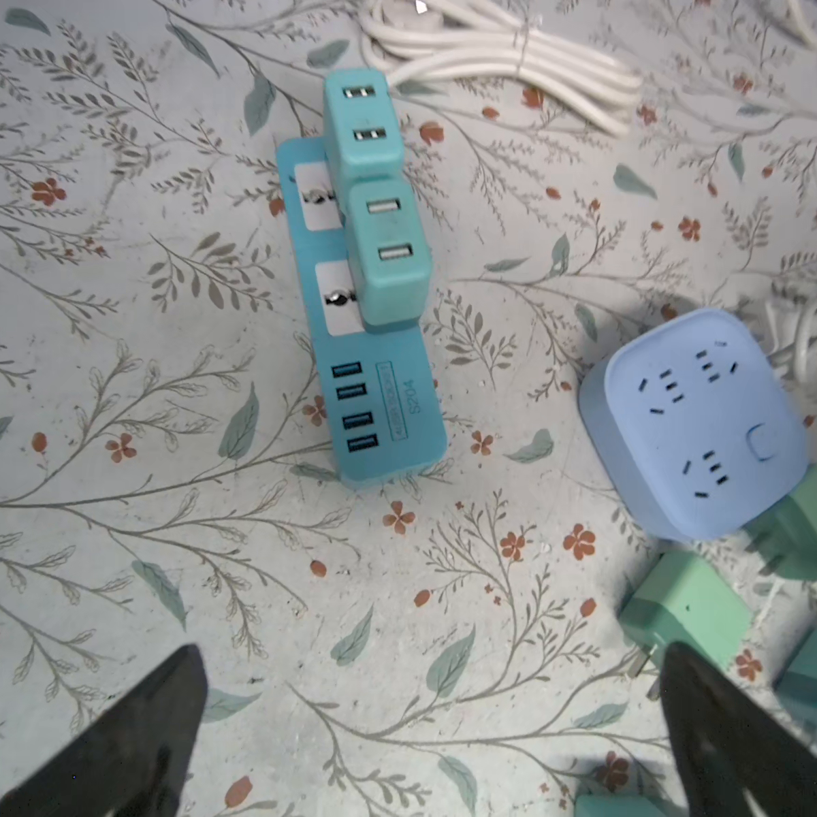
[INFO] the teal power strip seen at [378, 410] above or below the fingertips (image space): above
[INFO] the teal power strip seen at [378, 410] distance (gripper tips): 119mm
